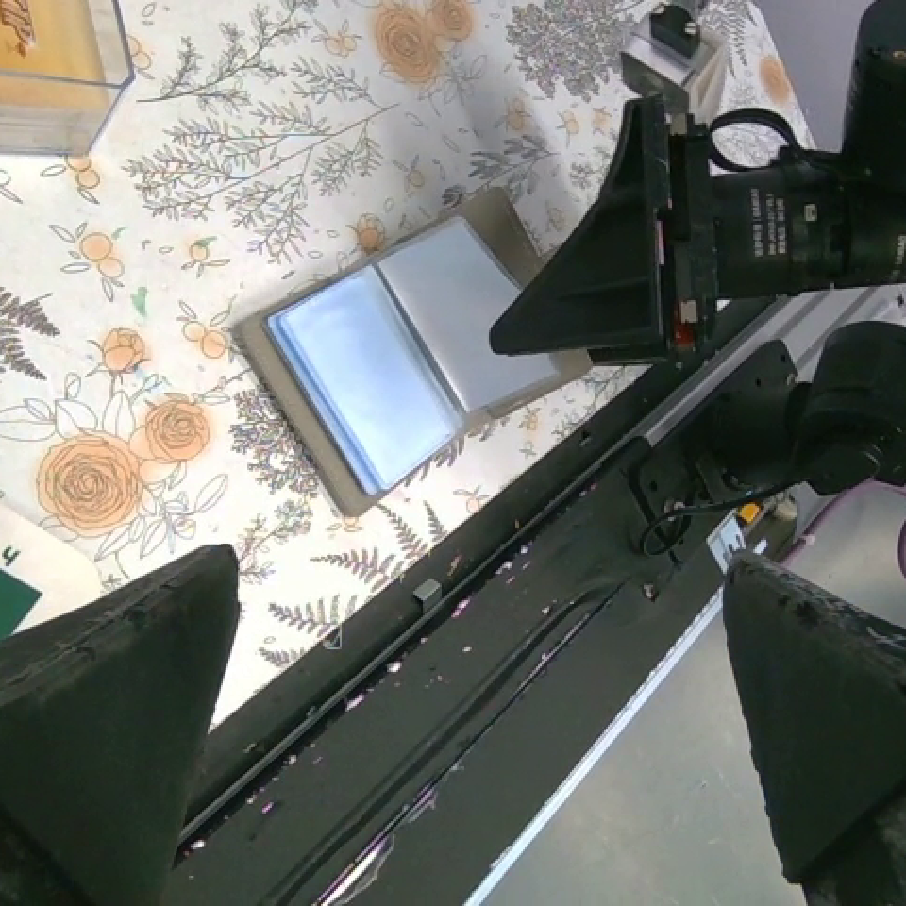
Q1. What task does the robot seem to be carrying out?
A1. It seems to be handling a small open booklet on a table with its robot arms.

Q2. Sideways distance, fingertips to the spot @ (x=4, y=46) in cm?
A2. The side-to-side move that centers the gripper on the spot @ (x=4, y=46) is 17.1 cm to the left.

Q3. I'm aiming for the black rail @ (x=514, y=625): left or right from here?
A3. For alignment with the black rail @ (x=514, y=625), the direction of travel is right.

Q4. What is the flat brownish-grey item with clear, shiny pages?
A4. It looks like a small card holder or booklet with clear plastic sleeves.

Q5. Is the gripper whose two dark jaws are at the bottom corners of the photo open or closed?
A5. It is open.

